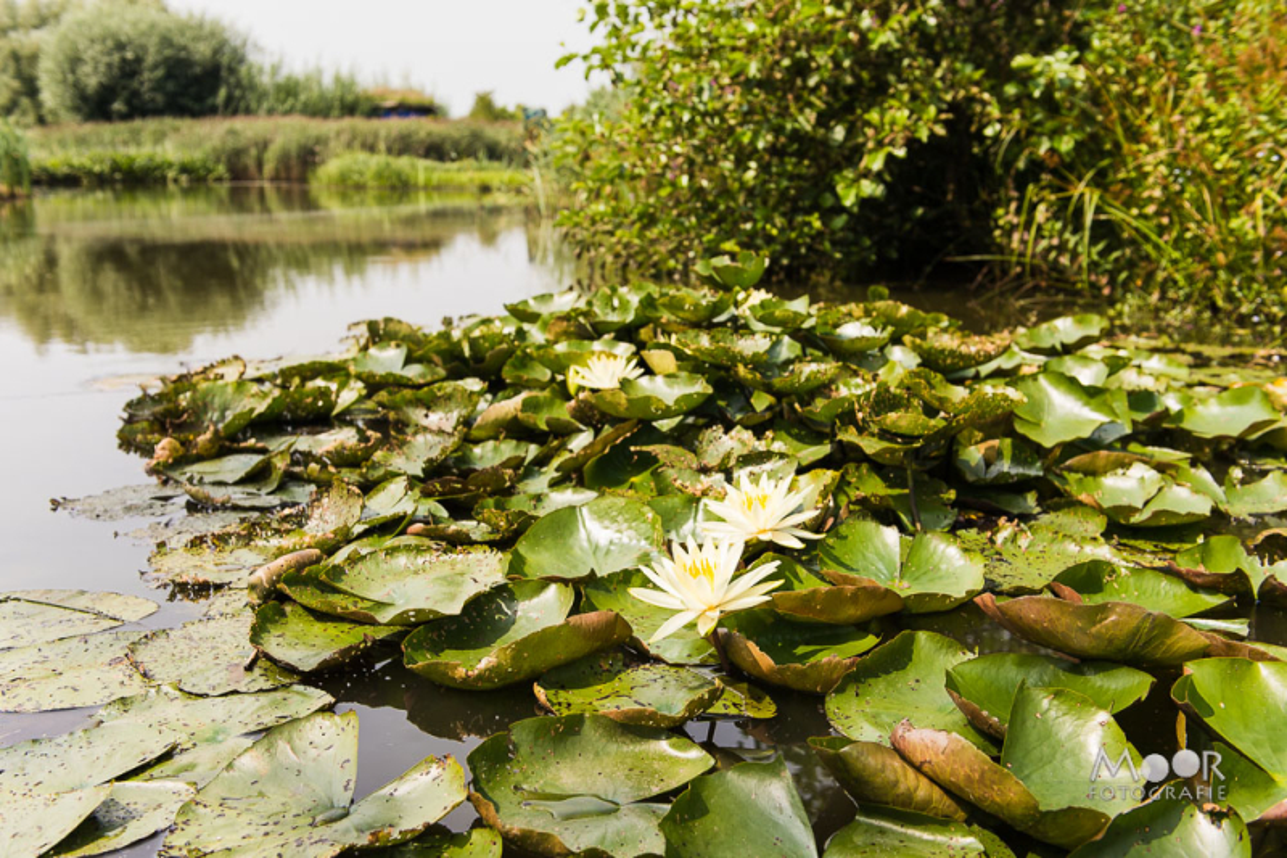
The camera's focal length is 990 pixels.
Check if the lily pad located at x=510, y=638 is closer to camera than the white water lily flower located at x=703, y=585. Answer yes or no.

No

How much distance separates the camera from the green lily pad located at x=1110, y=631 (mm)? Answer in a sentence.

The green lily pad located at x=1110, y=631 sits 780 mm from the camera.

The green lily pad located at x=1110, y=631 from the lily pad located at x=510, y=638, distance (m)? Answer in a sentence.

The real-world distance between the green lily pad located at x=1110, y=631 and the lily pad located at x=510, y=638 is approximately 0.500 m.

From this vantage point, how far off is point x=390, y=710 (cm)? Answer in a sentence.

The range from the camera to point x=390, y=710 is 86.5 cm.

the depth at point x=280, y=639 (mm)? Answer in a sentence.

The range from the camera to point x=280, y=639 is 905 mm.

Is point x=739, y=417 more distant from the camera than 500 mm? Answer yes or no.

Yes

